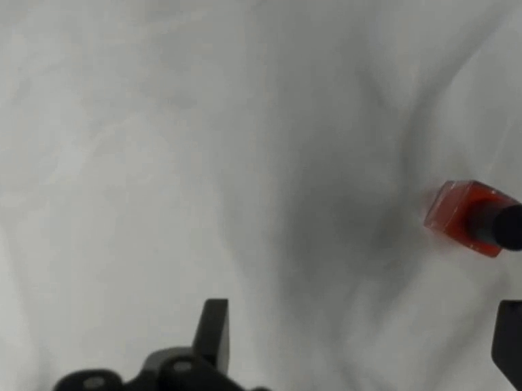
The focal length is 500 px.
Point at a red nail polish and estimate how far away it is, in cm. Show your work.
Pixel: (474, 214)
Opposite edges: (471, 248), (499, 192)
Size in pixels = √((499 - 471)² + (248 - 192)²) = 63 px
True size ≈ 2.7 cm
Distance from the camera = focal length · true size / size in pixels = 500 · 2.7 / 63 = 21.4 cm
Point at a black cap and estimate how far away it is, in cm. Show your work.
Pixel: (503, 225)
Opposite edges: (497, 245), (510, 203)
Size in pixels = √((510 - 497)² + (245 - 203)²) = 44 px
True size ≈ 1.6 cm
Distance from the camera = focal length · true size / size in pixels = 500 · 1.6 / 44 = 18.2 cm
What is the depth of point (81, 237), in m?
0.278
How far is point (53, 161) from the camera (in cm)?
27.4
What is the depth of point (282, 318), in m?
0.275
